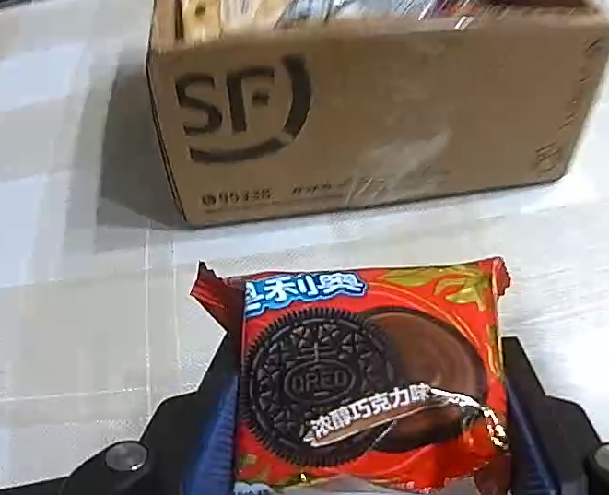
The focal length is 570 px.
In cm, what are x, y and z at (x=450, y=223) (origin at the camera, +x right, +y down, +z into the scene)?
(8.2, -1.3, 31.5)

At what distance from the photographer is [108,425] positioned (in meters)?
0.25

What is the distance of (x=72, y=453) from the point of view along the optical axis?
24.2 cm

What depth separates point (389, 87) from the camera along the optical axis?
0.25 m

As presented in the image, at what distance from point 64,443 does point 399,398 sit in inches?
8.29

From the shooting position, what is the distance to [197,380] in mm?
264

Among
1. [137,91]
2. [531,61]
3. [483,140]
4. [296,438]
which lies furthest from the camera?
[137,91]

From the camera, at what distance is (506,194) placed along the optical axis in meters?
0.33

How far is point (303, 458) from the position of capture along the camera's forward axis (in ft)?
0.32

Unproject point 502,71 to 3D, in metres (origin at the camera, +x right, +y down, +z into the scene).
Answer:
(0.092, -0.082, 0.246)

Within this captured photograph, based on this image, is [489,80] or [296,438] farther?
[489,80]

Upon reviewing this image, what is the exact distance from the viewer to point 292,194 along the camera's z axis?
29.8 cm

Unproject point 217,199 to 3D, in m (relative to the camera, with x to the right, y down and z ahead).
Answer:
(-0.045, -0.024, 0.292)

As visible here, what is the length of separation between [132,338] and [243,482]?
19.9 centimetres

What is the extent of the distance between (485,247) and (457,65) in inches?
4.25

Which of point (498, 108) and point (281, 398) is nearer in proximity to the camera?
point (281, 398)

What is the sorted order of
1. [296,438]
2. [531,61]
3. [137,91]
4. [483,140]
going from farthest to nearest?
[137,91], [483,140], [531,61], [296,438]

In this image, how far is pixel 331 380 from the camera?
0.10 meters

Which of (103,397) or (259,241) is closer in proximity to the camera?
(103,397)

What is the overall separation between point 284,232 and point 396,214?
6.4cm

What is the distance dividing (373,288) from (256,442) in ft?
0.12

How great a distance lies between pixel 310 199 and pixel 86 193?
150 millimetres

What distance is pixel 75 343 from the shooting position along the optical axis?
0.917ft
